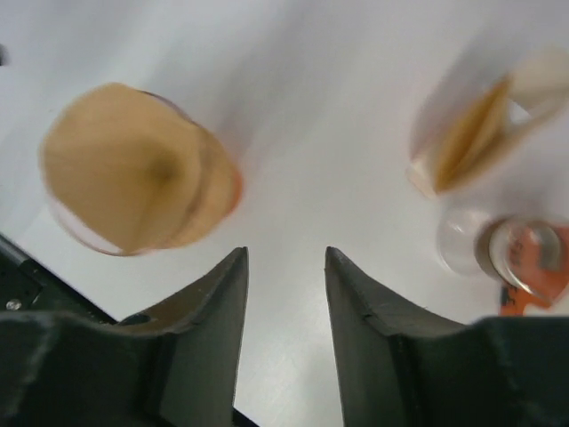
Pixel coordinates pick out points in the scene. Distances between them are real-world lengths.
Can you estimate how far point 435,84 is from point 332,177?
=> 0.176m
What depth does the camera see point 435,84 at?
=> 0.437m
Depth reading at point 402,186?
=> 0.439m
From this vantage point, how far off is point 10,269?
=> 0.446m
Depth estimate for point 370,319, please.
=> 0.074m
From this vantage point, how far off is point 482,213?
=> 0.435m
I need to know if point 379,278 is closer than 0.19m to the camera. (yes/no)
=> no
